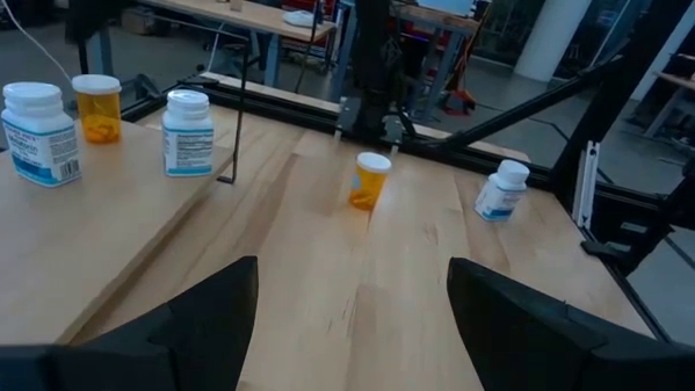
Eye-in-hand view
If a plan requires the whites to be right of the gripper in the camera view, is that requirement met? no
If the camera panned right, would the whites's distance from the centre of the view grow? yes
